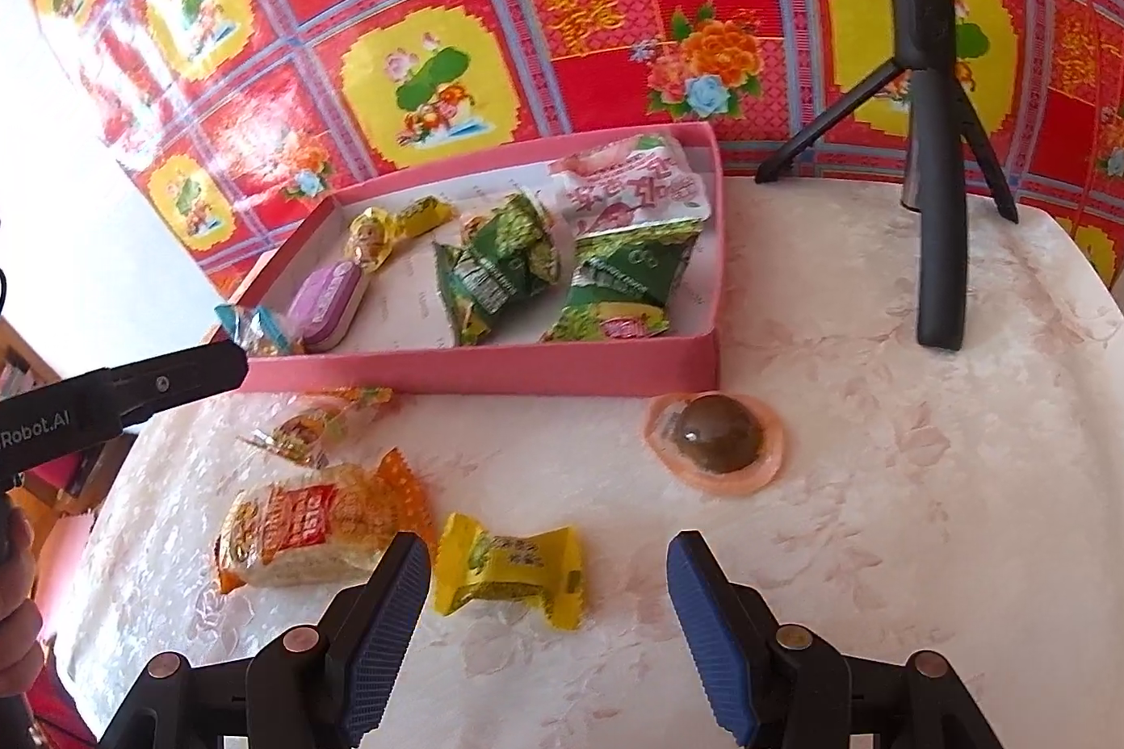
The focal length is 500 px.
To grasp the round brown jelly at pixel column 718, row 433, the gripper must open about 2.8 cm.
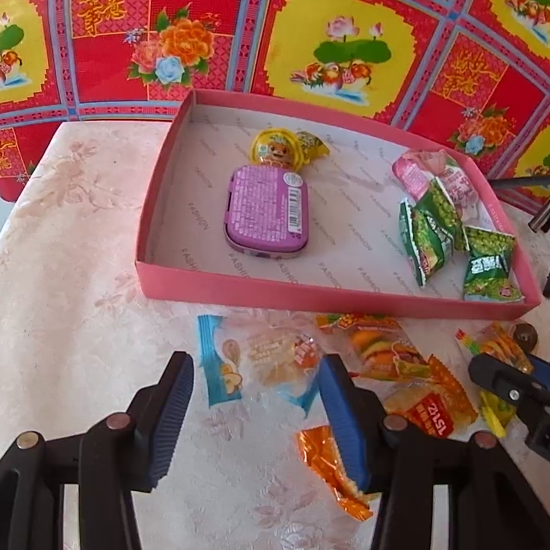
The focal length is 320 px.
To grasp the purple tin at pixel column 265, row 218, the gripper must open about 4.7 cm.
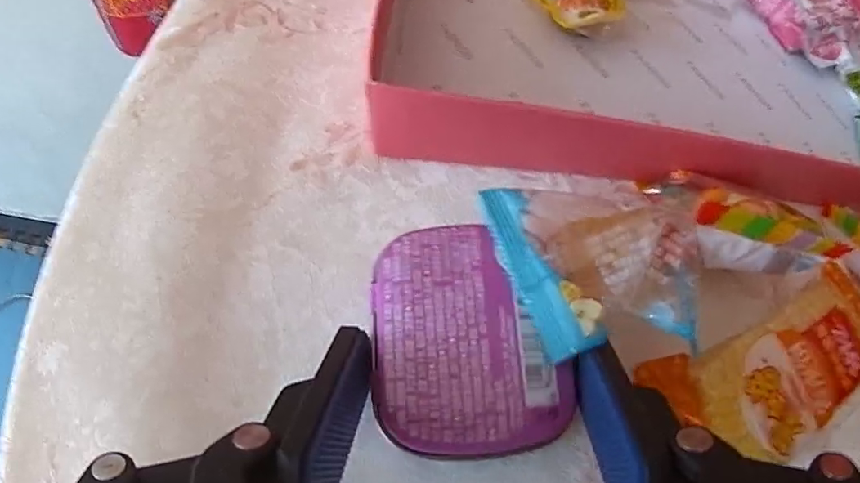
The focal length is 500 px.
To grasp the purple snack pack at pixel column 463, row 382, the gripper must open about 3.5 cm.
